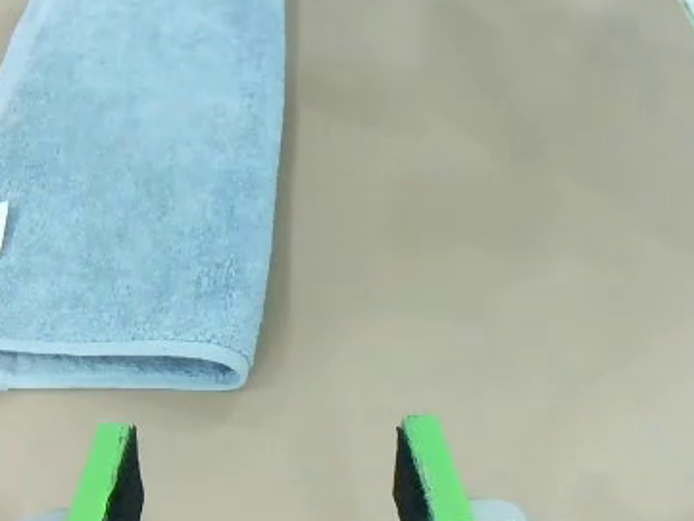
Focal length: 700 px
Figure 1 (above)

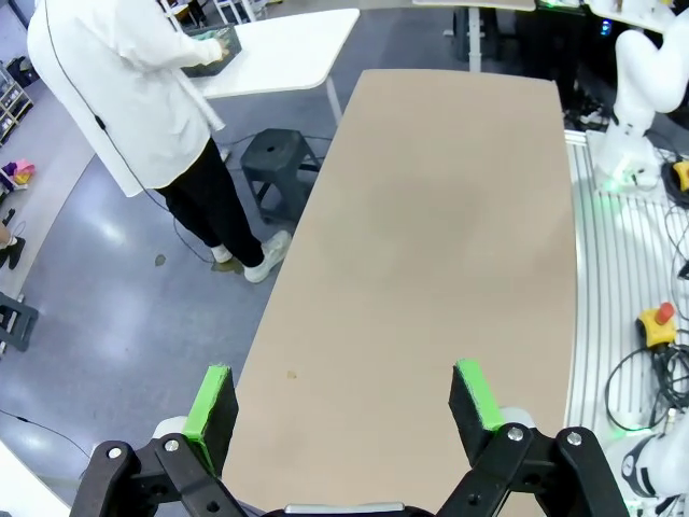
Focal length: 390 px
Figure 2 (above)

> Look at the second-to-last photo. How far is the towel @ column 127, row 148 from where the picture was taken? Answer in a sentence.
I'd estimate 38.5 cm.
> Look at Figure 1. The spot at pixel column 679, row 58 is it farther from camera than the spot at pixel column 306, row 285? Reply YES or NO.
YES
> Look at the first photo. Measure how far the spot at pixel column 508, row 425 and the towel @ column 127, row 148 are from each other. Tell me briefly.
Just about 25.9 cm.
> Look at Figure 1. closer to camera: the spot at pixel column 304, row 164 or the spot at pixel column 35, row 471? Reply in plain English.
The spot at pixel column 35, row 471, by the look of it.
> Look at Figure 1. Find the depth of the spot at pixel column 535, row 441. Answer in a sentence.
I'd say 33.5 cm.
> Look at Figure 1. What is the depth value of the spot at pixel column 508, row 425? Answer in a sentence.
Its depth is about 33.7 cm.
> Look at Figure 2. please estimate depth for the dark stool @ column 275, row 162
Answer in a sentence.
The dark stool @ column 275, row 162 sits about 168.4 cm away.
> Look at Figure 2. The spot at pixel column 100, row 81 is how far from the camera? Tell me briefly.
Looks like 82.8 cm.
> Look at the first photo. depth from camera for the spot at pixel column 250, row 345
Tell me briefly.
Looks like 33.0 cm.
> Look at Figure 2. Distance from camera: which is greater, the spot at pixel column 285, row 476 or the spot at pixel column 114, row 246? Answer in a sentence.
It would be the spot at pixel column 114, row 246.
